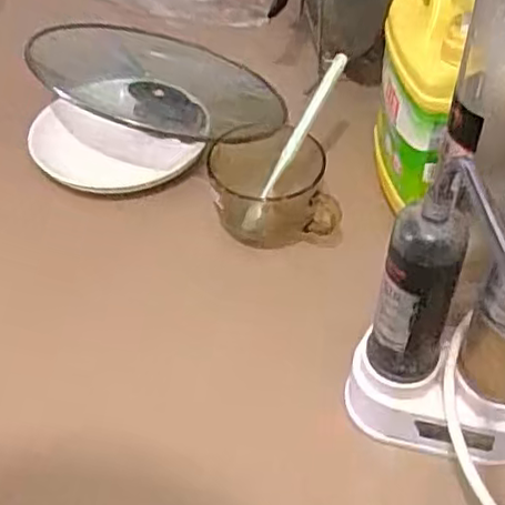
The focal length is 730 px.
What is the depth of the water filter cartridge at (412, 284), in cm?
46.2
